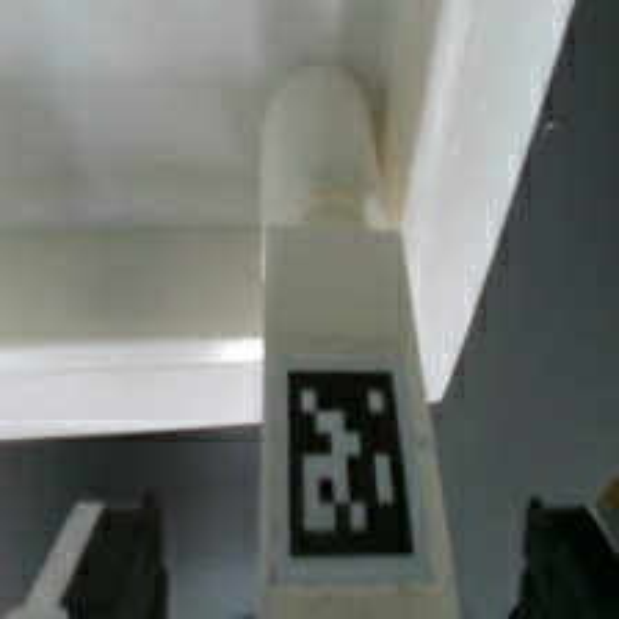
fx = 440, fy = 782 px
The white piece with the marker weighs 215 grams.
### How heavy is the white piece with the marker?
It weighs 215 grams.

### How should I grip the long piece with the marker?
By its sides, leaving the marker uncovered.

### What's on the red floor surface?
The surface isn't red; it's dark grey.

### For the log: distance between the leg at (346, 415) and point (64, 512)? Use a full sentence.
The vector from the leg at (346, 415) to point (64, 512) has a length of 203 mm.

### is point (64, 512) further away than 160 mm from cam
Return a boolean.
true

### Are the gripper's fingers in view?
Yes, dark fingers show at the lower left and right.

